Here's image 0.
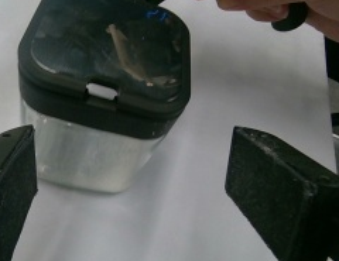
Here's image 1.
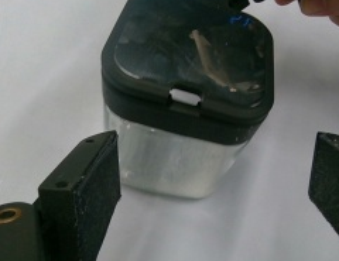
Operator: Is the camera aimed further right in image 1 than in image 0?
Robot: no
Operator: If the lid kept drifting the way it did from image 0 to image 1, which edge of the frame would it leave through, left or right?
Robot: right
